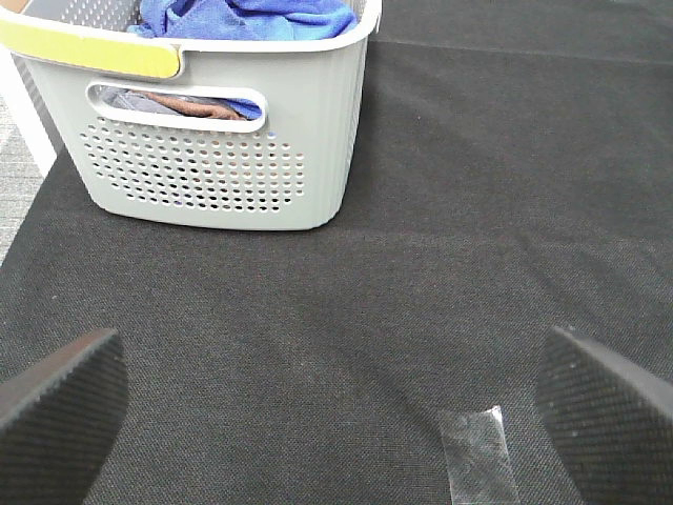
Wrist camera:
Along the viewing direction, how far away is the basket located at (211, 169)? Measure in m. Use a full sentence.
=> Along the camera's viewing axis, the basket located at (211, 169) is 0.401 m out.
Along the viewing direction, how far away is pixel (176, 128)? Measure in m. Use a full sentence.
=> Along the camera's viewing axis, pixel (176, 128) is 0.371 m out.
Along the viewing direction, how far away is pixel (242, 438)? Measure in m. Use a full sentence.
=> Along the camera's viewing axis, pixel (242, 438) is 0.351 m out.
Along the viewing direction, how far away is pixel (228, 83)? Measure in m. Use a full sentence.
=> Along the camera's viewing axis, pixel (228, 83) is 0.334 m out.
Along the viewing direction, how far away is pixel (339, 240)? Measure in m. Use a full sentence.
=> Along the camera's viewing axis, pixel (339, 240) is 0.467 m out.
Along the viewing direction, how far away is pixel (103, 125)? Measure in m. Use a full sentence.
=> Along the camera's viewing axis, pixel (103, 125) is 0.375 m out.
